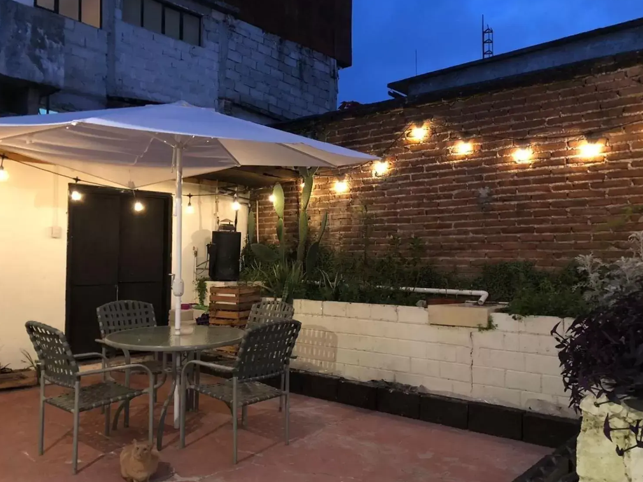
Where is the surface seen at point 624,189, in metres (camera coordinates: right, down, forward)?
(2.64, -0.45, 4.50)

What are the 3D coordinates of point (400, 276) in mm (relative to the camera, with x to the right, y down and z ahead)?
(880, 395, 5736)

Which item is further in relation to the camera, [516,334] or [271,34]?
[271,34]

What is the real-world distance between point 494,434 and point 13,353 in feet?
15.5

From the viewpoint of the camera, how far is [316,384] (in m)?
4.99

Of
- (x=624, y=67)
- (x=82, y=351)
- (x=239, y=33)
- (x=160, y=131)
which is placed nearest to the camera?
(x=160, y=131)

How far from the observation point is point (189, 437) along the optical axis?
3767 millimetres

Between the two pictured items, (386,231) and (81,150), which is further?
(386,231)

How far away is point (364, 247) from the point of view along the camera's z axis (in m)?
6.21

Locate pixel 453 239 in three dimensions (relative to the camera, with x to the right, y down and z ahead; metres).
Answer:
(1.40, -0.02, 5.50)

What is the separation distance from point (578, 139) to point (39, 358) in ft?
15.5

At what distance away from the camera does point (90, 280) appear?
596 centimetres

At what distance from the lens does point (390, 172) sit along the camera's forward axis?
607 cm

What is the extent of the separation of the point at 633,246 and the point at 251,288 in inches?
150

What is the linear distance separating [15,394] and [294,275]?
2.92 m

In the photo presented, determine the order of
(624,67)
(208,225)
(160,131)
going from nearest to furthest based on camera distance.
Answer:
1. (160,131)
2. (624,67)
3. (208,225)

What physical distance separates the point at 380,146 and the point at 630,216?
278cm

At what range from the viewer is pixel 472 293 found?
5.04m

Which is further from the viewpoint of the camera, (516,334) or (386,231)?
(386,231)

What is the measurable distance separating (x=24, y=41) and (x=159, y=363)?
6.09 meters

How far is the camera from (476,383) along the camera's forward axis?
424 cm

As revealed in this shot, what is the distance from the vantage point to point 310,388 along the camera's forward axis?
5032mm

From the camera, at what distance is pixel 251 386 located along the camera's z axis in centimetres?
376
